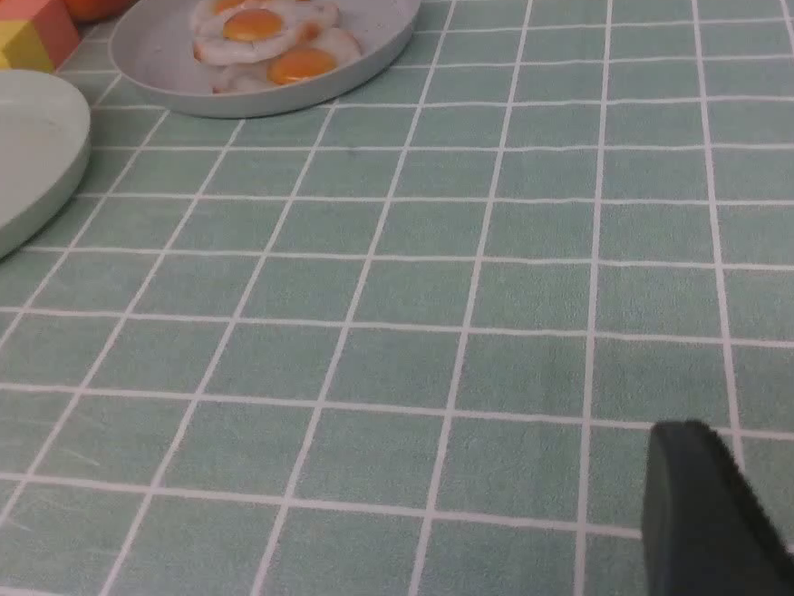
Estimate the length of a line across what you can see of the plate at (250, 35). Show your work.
Real span: about 18.6 cm
Endpoints: (113, 63), (421, 1)
Span in the image = sqrt((421 - 113)^2 + (63 - 1)^2) = 314 px
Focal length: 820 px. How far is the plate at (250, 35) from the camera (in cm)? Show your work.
Depth = focal length * real span / span in the image = 820 * 18.6 / 314 = 48.6 cm
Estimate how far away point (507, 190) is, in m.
0.382
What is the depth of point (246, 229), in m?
0.385
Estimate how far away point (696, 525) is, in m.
0.088
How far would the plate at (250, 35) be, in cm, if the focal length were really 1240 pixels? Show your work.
Depth = focal length * real span / span in the image = 1240 * 18.6 / 314 = 73.5 cm
